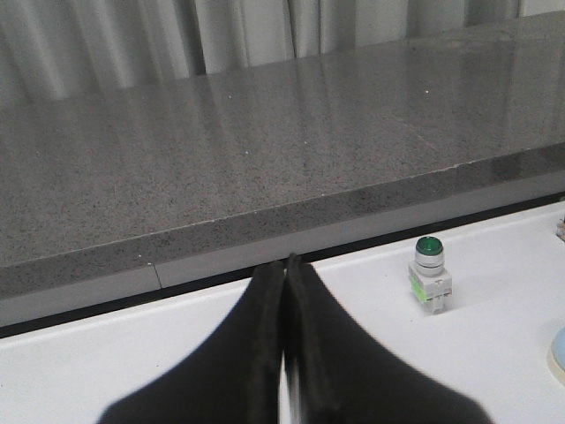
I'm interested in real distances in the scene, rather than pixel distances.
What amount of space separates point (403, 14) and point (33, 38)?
0.83 m

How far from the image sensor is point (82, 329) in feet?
1.64

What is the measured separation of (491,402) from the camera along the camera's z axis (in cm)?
36.5

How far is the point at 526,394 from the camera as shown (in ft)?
1.20

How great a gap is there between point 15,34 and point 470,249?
0.98 meters

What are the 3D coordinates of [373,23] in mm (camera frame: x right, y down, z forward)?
(224, -417, 1076)

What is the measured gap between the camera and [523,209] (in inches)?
22.90

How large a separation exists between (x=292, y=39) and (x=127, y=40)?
1.221ft

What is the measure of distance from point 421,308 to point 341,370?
426mm

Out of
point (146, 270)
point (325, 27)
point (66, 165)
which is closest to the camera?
point (146, 270)

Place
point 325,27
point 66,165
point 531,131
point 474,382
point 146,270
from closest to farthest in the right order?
point 474,382 < point 146,270 < point 531,131 < point 66,165 < point 325,27

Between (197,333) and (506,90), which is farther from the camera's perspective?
(506,90)

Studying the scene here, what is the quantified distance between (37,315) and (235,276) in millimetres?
234

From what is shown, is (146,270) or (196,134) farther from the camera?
(196,134)

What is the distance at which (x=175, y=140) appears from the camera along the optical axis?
699mm

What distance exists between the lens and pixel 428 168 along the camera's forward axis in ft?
1.69

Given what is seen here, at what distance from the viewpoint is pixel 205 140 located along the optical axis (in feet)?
2.24

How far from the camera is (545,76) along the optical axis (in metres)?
0.71

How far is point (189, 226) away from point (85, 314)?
0.580ft

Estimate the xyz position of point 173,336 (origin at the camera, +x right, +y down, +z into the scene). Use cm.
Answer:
(-11.9, 15.7, 47.3)

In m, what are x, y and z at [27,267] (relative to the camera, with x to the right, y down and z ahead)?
(-0.270, 0.079, 0.462)

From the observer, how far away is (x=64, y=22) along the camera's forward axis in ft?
3.06

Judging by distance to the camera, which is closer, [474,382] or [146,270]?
[474,382]
